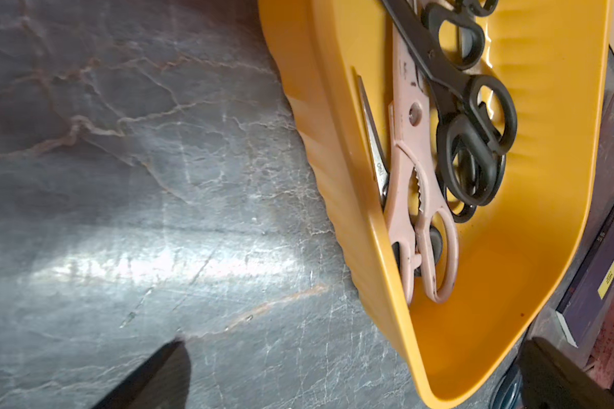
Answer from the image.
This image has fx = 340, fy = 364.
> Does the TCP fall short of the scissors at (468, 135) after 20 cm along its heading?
No
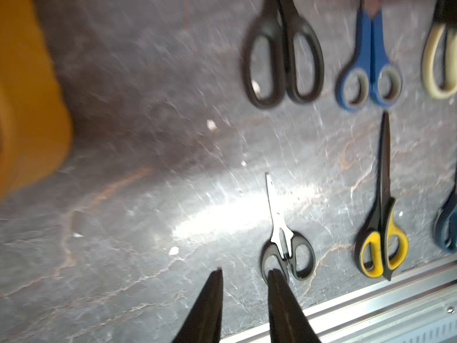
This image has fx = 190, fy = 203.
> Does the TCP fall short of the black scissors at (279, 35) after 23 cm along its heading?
No
